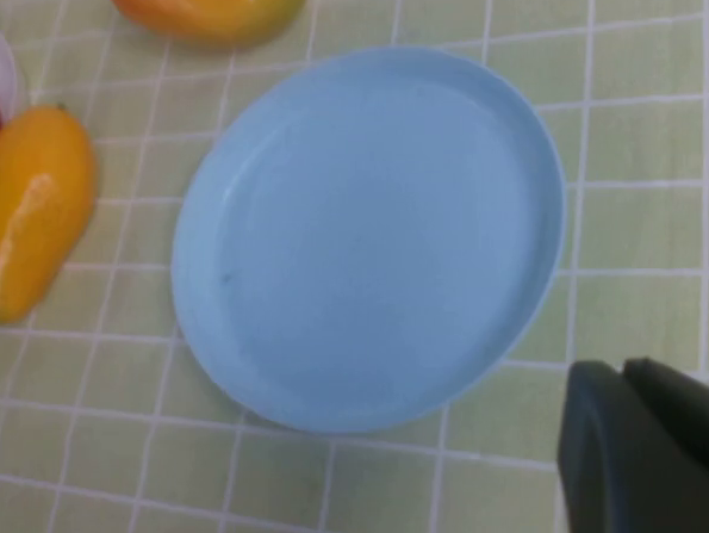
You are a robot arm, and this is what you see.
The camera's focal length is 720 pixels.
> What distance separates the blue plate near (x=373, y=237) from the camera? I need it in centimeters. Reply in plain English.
The camera is separated from the blue plate near (x=373, y=237) by 35 cm.
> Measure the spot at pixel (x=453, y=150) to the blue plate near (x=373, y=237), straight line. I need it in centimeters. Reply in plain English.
The direct distance between the spot at pixel (x=453, y=150) and the blue plate near (x=373, y=237) works out to 6 cm.
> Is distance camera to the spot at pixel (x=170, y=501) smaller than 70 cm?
yes
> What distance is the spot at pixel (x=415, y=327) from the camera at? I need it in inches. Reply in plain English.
The camera sees the spot at pixel (x=415, y=327) at a depth of 13 in.
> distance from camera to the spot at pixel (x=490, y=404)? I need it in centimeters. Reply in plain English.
Along the camera's viewing axis, the spot at pixel (x=490, y=404) is 30 cm out.
